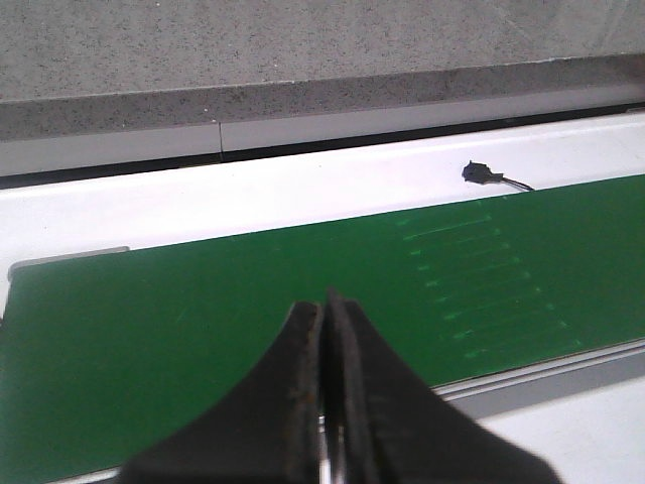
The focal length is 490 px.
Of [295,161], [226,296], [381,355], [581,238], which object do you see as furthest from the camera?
[295,161]

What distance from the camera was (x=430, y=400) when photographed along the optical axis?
0.07 meters

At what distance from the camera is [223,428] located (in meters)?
0.07

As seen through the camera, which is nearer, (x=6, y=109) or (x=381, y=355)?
(x=381, y=355)

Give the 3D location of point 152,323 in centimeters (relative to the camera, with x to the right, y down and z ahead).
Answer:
(-11.1, 6.7, 32.3)

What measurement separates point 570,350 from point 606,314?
1.72 inches

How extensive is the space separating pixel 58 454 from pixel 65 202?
0.940 feet

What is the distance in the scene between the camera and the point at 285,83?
49.0 cm

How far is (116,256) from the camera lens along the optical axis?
356mm

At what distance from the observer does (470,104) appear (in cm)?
58.1

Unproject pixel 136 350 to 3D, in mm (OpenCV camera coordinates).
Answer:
(-116, 81, 309)

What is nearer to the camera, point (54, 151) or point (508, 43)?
point (54, 151)

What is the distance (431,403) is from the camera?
7.4 centimetres

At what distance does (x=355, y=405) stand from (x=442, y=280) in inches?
11.46

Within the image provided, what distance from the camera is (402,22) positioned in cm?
54.2

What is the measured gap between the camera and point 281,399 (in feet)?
0.24

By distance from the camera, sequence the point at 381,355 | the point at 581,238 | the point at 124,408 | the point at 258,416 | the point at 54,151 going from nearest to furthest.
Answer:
the point at 258,416 → the point at 381,355 → the point at 124,408 → the point at 581,238 → the point at 54,151

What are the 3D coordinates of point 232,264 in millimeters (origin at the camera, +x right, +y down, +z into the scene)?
(-66, 33, 359)

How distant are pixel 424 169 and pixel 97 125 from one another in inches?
13.43

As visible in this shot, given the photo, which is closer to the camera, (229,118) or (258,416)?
(258,416)

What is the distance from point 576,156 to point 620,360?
295 millimetres

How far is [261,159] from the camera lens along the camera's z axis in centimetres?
55.1

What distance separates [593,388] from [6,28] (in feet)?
1.96
